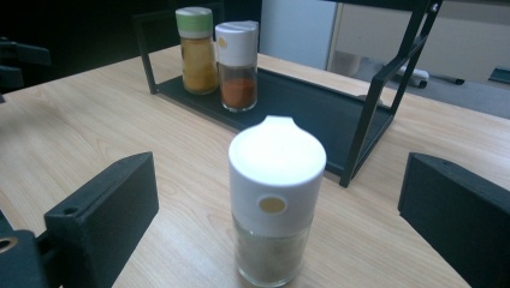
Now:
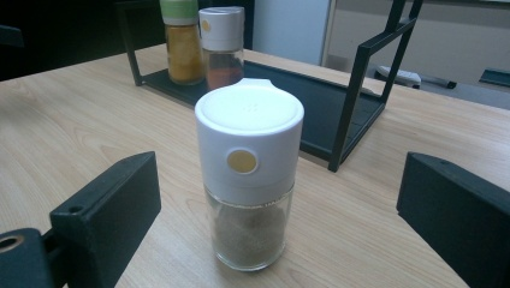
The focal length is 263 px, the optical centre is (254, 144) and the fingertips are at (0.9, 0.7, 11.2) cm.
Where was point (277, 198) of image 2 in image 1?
[299, 231]
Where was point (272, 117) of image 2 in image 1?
[299, 164]
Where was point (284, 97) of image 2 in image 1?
[308, 140]
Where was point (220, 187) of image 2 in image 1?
[250, 222]
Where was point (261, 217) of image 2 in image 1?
[284, 247]
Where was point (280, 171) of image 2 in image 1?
[304, 211]
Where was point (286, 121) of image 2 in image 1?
[312, 169]
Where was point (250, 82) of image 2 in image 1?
[274, 121]
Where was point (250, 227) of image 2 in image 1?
[273, 253]
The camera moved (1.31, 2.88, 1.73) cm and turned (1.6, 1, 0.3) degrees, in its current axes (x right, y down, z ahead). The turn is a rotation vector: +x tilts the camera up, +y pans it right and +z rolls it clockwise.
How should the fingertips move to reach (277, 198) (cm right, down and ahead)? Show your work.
Same point in image 1: (299, 231)
Lens distortion: small
With the camera's turn undone = (299, 231) rotated by (-1.6, -1, -0.3) degrees = (295, 239)
Shift in y = 239 - 198 = 41 px
Pixels from centre = 239 - 144 = 95 px
Depth = (focal length · move down - pixels from centre · move ahead) / shift = (263 · 2.88 - 95 · 1.73) / 41 = (757.44 - 164.35) / 41 = 593.09 / 41 = 14.5 cm
Right of the camera = (x - centre x) · depth / focal length = (277 - 254) · 14.5 / 263 = 1.3 cm
Down from the camera = (y - centre y) · depth / focal length = (198 - 144) · 14.5 / 263 = 3.0 cm
From the fingertips = (right, down, depth) - fingertips = (1.3, 3.0, 14.5) - (0.9, 0.7, 11.2) = (0.4, 2.3, 3.3) cm
Between the fingers? no
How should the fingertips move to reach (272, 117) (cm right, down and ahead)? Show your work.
Same point in image 1: (299, 164)
Lens distortion: small
With the camera's turn undone = (299, 164) rotated by (-1.6, -1, -0.3) degrees = (295, 171)
Shift in y = 171 - 117 = 54 px
Pixels from centre = 171 - 144 = 27 px
Depth = (focal length · move down - pixels from centre · move ahead) / shift = (263 · 2.88 - 27 · 1.73) / 54 = (757.44 - 46.71) / 54 = 710.73 / 54 = 13.2 cm
Right of the camera = (x - centre x) · depth / focal length = (272 - 254) · 13.2 / 263 = 0.9 cm
Down from the camera = (y - centre y) · depth / focal length = (117 - 144) · 13.2 / 263 = -1.4 cm
From the fingertips = (right, down, depth) - fingertips = (0.9, -1.4, 13.2) - (0.9, 0.7, 11.2) = (0.0, -2.1, 2.0) cm
Between the fingers? no
